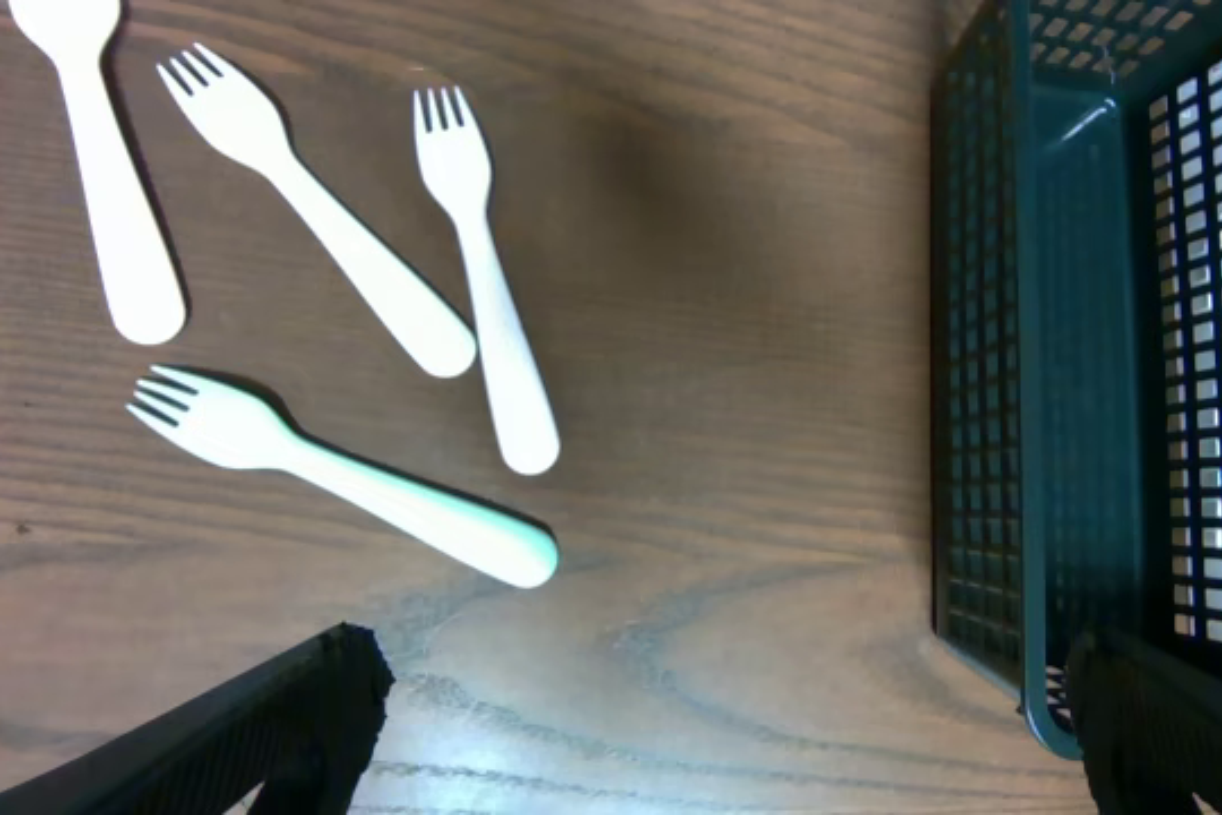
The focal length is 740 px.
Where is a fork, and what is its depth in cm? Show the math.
Position in the image: (227, 429)
Edge pixels: (136, 389), (556, 564)
Apparent span = sqrt((556 - 136)**2 + (564 - 389)**2) = 455 px
Real span ~ 15.8 cm
Depth = focal length * real span / apparent span = 740 * 15.8 / 455 = 25.7 cm
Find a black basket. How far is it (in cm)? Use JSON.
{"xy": [1143, 501], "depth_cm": 32.6}
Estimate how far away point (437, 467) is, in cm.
27.3
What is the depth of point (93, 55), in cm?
26.4
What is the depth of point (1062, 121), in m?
0.348
